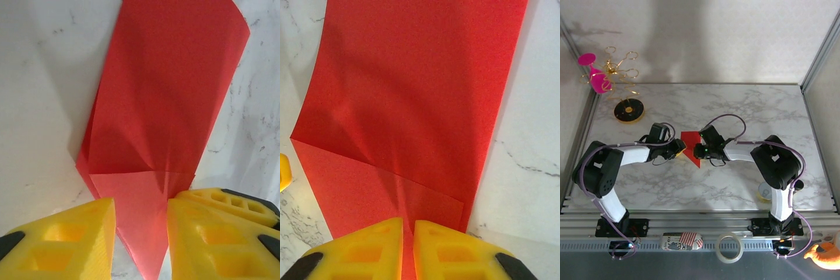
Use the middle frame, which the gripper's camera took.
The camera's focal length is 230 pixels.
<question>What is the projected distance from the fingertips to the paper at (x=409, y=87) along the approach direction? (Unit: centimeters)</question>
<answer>approximately 2.7 cm</answer>
